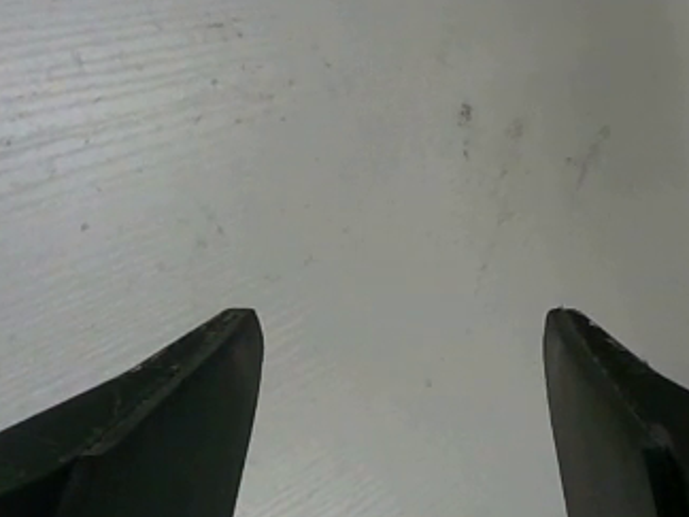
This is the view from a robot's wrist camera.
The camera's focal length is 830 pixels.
### Estimate how far from the lens the surface at x=109, y=177 is.
260 millimeters from the camera.

### the depth at the surface at x=613, y=184?
It's 412 millimeters away.

### Find the depth of the surface at x=334, y=37.
About 317 millimeters.

### How far from the camera would you say the surface at x=166, y=256 is?
About 267 millimeters.

